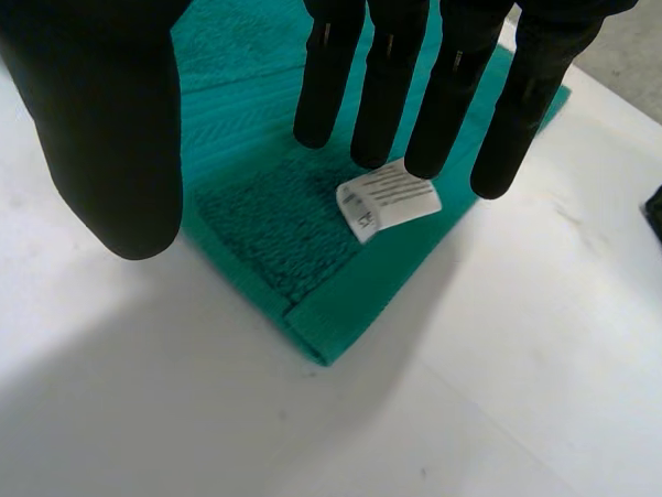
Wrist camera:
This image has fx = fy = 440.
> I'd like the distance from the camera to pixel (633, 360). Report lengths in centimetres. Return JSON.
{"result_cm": 18.9}
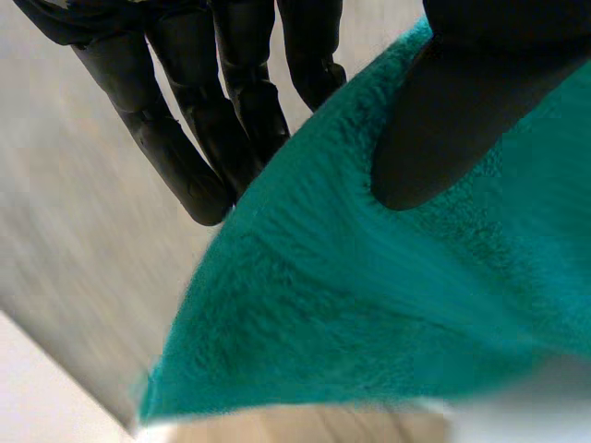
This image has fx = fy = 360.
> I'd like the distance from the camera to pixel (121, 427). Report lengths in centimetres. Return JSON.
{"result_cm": 61.8}
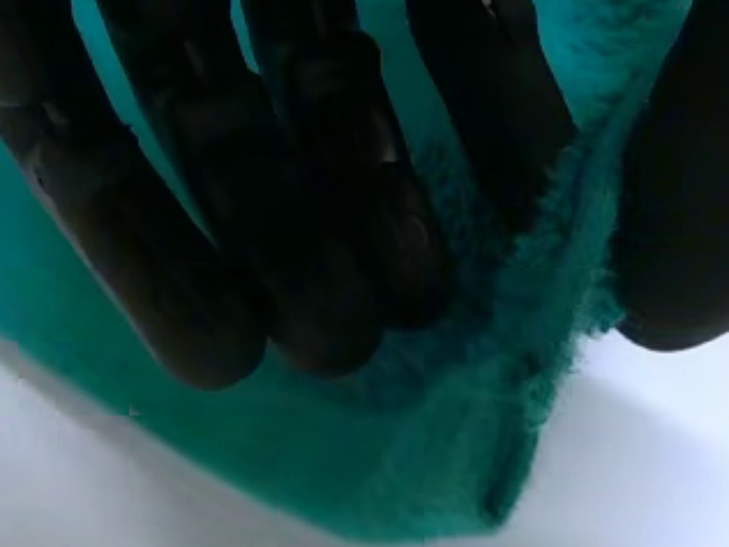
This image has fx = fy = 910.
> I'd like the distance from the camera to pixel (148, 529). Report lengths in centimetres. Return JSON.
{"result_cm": 19.9}
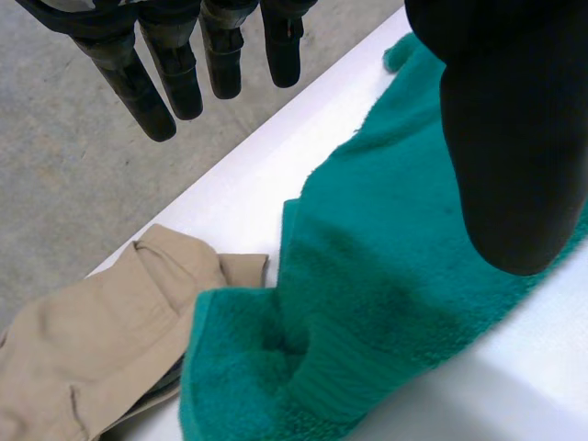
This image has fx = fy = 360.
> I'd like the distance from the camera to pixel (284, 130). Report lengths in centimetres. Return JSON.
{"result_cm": 60.0}
